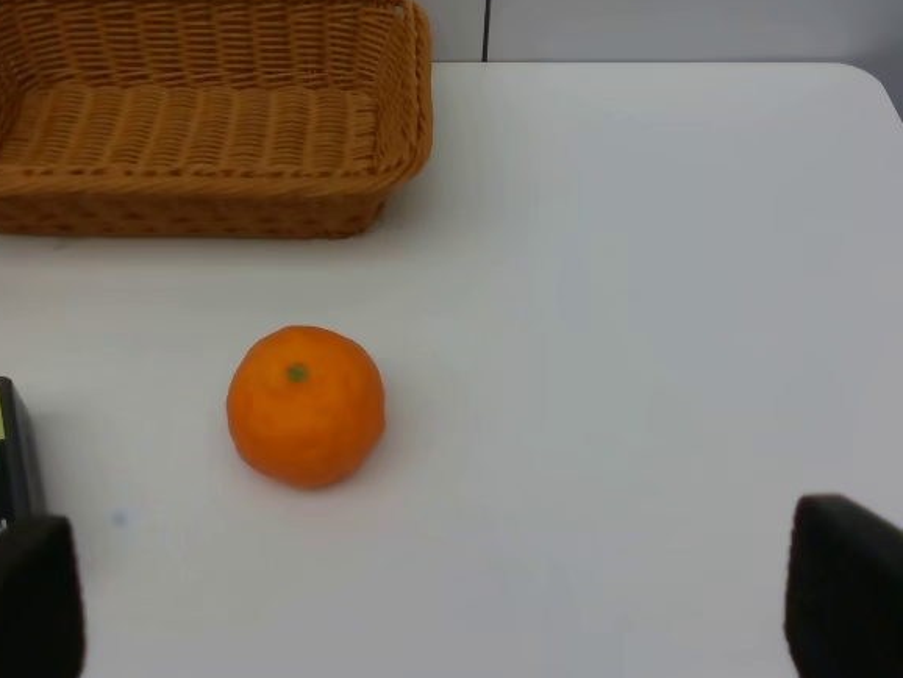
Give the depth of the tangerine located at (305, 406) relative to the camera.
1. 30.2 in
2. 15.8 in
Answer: 2.
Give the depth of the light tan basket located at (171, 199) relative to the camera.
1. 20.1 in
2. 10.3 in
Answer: 1.
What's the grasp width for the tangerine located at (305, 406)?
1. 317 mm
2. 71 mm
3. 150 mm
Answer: 2.
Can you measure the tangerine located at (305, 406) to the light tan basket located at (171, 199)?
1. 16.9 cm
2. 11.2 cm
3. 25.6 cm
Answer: 1.
